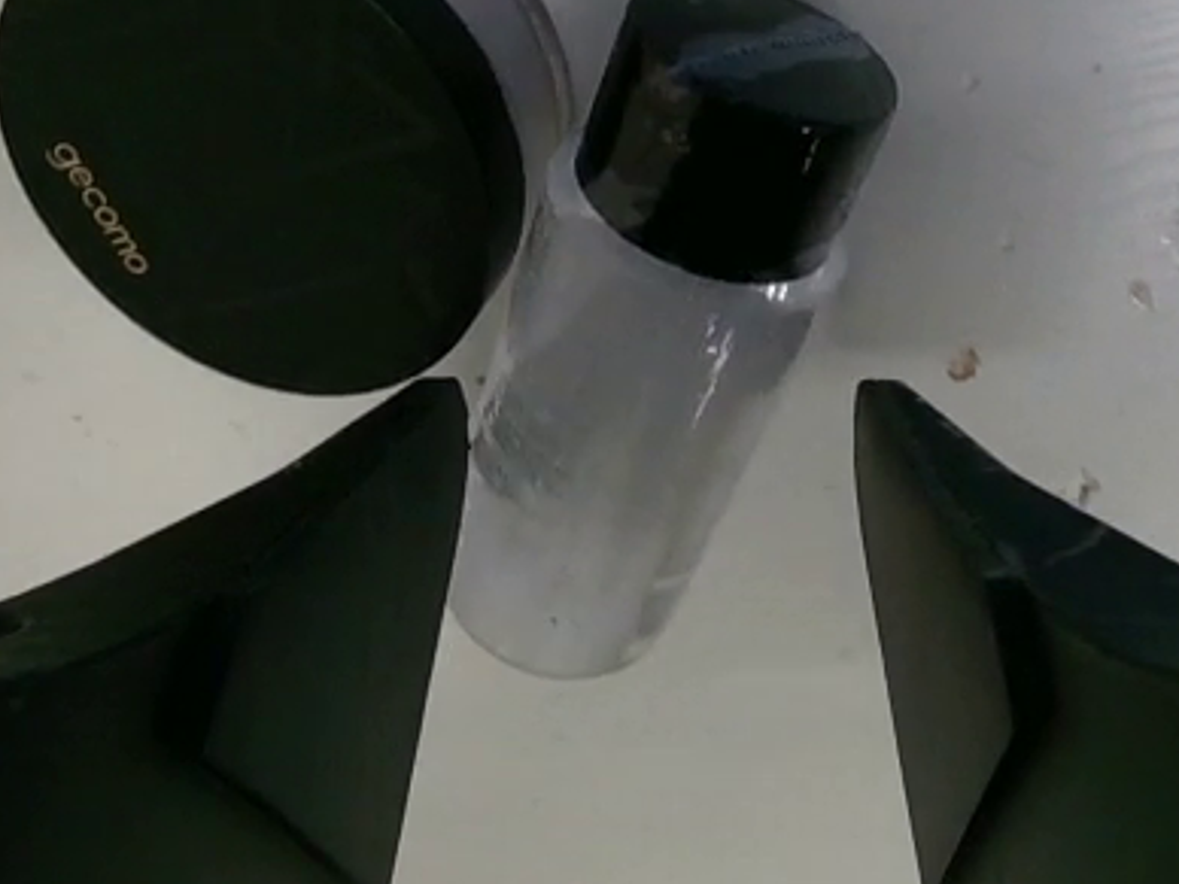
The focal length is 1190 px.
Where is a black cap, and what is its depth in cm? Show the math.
Position in the image: (739, 110)
Edges: (605, 76), (857, 184)
Size in pixels = sqrt((857 - 605)^2 + (184 - 76)^2) = 274 px
Real size ≈ 2.8 cm
Distance from the camera = focal length * real size / size in pixels = 1190 * 2.8 / 274 = 12.2 cm
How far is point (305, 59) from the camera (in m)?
0.123
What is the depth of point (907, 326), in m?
0.157
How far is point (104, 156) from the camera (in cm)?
13.7
